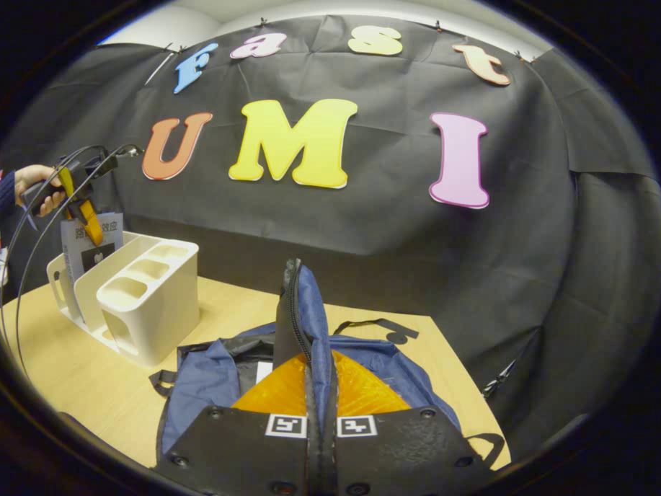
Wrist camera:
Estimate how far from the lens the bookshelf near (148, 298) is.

25.2 cm

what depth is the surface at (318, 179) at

59.5 cm

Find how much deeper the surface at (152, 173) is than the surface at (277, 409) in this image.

60.2 cm

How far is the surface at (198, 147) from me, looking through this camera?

64.5 cm

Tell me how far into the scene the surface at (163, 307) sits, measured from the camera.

29.4 cm

